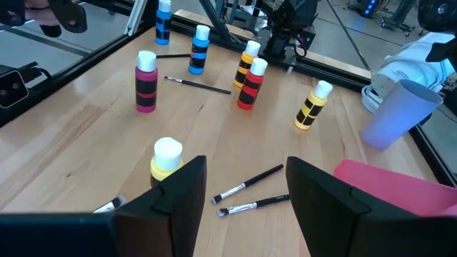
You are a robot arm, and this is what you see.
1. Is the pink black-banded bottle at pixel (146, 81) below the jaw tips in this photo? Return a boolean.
False.
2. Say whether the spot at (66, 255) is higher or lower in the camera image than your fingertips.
The spot at (66, 255) is lower in the camera image.
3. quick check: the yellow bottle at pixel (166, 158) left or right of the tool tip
Confirmed: left.
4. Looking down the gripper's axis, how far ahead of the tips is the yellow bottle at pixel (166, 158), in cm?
10.3 centimetres ahead.
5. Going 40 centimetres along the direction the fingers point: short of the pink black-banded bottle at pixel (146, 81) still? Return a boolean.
false
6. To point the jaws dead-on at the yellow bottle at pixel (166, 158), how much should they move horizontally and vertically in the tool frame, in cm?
It's 6.9 centimetres to the left and 5.2 centimetres down.
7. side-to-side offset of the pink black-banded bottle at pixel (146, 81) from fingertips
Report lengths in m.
Just about 0.134 metres to the left.
